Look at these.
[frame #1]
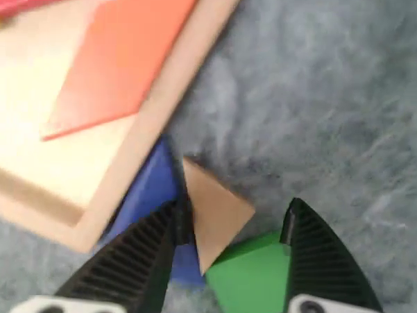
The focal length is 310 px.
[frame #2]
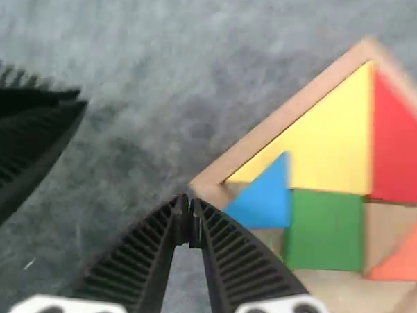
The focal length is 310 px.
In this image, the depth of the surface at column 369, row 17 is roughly 17.5 centimetres.
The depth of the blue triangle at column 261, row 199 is 15.1 centimetres.
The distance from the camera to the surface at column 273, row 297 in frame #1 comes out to 13.6 centimetres.
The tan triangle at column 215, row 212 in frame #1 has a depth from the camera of 11.9 centimetres.
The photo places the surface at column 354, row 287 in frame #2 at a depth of 15.7 centimetres.
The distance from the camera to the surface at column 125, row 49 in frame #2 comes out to 16.1 centimetres.
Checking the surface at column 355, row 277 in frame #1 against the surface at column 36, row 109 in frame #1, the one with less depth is the surface at column 355, row 277 in frame #1.
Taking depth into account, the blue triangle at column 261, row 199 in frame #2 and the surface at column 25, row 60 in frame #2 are 13.6 centimetres apart.
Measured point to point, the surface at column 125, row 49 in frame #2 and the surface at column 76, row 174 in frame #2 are 6.8 centimetres apart.
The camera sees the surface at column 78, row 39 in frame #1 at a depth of 10.0 centimetres.
